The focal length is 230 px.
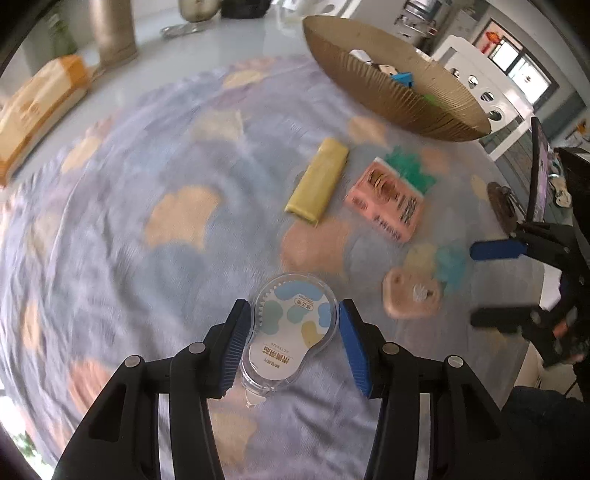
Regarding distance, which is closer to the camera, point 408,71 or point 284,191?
point 284,191

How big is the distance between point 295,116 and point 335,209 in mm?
102

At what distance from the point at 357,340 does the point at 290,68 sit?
11.64 inches

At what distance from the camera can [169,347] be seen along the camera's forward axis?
10.8cm

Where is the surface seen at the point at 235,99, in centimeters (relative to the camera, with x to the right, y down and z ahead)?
(-5.5, -14.3, 18.2)

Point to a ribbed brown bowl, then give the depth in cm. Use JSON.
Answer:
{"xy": [387, 103], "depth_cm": 15.7}

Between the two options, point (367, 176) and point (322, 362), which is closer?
point (322, 362)

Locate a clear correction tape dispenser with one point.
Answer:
(291, 332)

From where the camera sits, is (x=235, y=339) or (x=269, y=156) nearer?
(x=235, y=339)

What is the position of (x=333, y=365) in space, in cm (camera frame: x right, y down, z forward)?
(2.5, 7.2, 12.3)

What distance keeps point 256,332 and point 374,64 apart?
1.121ft

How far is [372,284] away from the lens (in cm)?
14.6

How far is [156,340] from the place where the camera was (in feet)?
0.351

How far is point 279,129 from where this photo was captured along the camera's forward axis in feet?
0.582

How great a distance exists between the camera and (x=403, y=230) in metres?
0.145

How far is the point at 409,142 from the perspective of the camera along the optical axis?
0.696ft

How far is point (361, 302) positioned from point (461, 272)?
0.381 ft

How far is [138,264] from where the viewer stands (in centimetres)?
11.9

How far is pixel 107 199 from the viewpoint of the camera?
0.126m
